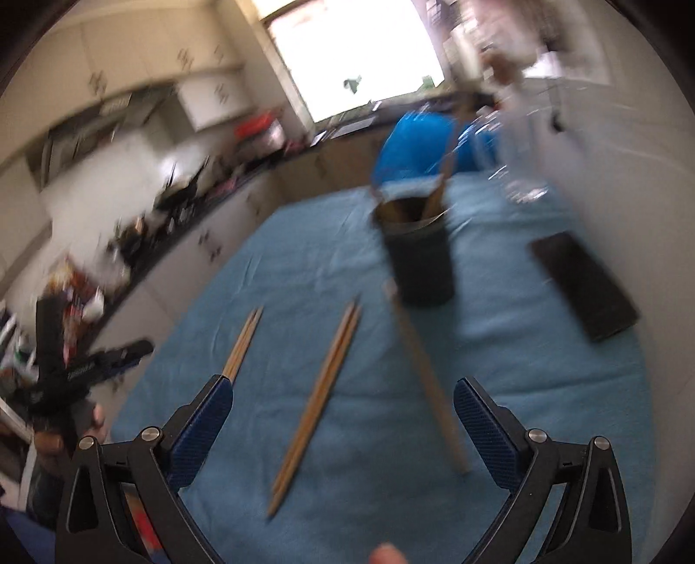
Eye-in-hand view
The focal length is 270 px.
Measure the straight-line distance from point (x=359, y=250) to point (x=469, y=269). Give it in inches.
6.9in

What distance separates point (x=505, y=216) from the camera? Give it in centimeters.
33.7cm

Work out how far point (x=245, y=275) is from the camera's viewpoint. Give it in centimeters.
49.9cm

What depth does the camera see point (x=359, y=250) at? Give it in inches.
16.0in

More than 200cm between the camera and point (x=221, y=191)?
No

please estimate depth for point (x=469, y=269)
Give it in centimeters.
29.1cm

